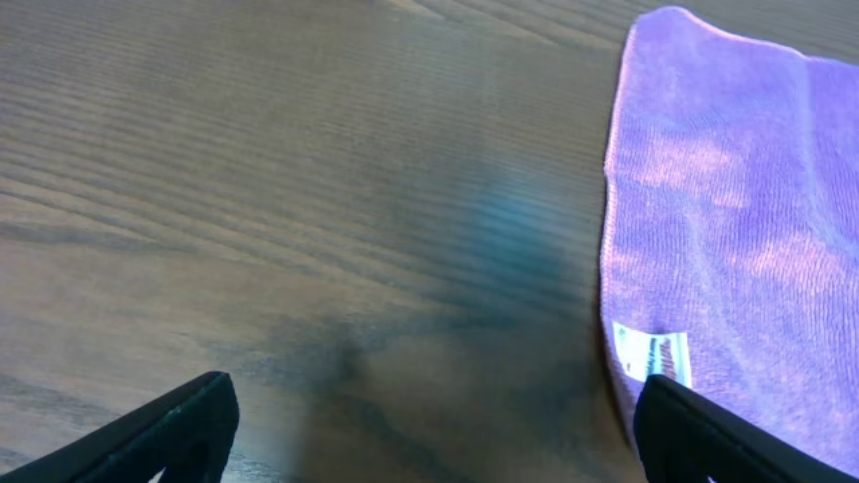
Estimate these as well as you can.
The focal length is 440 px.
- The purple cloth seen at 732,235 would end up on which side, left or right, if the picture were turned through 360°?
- right
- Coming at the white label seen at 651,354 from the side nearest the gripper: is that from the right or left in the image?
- left
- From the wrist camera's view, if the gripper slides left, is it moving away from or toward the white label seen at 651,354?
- away from
